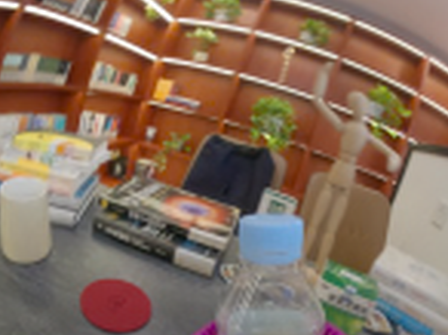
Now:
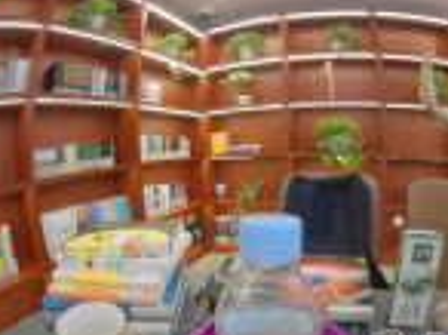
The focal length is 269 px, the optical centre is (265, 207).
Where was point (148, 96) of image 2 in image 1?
[117, 28]
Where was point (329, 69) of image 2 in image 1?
[290, 55]
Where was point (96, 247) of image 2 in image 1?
[37, 143]
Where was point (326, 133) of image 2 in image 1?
[263, 111]
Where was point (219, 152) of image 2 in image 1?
[160, 98]
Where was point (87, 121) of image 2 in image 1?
[57, 37]
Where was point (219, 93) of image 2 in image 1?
[180, 44]
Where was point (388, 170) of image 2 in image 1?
[309, 161]
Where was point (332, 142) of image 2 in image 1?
[266, 120]
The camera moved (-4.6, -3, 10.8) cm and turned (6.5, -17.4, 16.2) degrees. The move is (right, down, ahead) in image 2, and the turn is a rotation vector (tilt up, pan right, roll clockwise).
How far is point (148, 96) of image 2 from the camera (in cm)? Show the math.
Same point in image 1: (117, 28)
Lens distortion: too large to triangulate
Depth by eye ≈ 177.0 cm
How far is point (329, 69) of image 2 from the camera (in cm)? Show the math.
Same point in image 1: (290, 55)
Lens distortion: too large to triangulate
Depth by eye ≈ 194.8 cm
